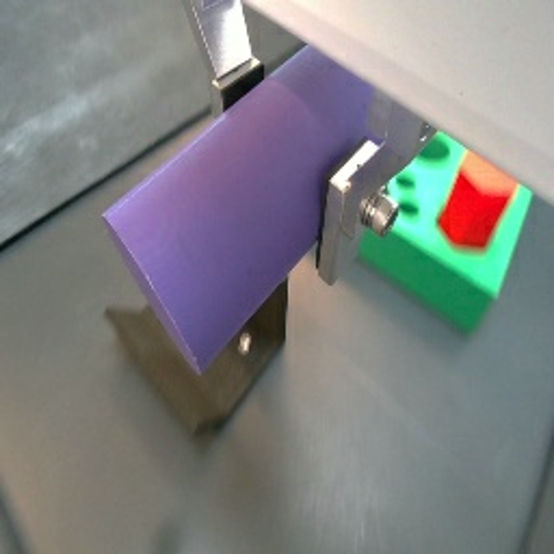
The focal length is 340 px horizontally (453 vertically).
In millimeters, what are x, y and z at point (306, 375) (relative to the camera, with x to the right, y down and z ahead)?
(32, 66, 303)

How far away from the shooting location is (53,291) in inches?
13.71

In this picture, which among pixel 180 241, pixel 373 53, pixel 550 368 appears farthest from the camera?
pixel 550 368

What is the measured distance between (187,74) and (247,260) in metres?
0.45

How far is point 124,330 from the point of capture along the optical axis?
0.28 meters

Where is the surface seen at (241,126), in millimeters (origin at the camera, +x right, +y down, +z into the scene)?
(-11, -42, 127)

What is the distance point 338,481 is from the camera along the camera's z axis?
26.0 centimetres

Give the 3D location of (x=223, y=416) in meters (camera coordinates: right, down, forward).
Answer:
(-0.039, 0.087, 0.278)

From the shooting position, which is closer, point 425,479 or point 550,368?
point 425,479

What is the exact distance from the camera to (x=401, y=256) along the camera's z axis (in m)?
0.33

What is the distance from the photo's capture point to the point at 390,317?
33.4 centimetres

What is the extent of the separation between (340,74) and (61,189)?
384 millimetres

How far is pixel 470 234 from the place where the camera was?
11.79 inches

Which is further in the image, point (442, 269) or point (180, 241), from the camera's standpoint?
point (442, 269)

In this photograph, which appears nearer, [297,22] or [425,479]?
[297,22]

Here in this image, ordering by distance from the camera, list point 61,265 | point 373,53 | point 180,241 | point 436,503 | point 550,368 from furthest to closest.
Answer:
point 61,265, point 550,368, point 436,503, point 180,241, point 373,53

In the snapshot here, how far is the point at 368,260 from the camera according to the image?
1.195ft

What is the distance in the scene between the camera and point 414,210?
0.34 metres

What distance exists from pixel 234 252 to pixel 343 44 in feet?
0.19

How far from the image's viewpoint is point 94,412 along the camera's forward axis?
0.29 meters

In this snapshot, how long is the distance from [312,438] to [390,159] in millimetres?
204

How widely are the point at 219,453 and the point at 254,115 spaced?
21.0 cm

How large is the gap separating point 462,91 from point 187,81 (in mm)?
499
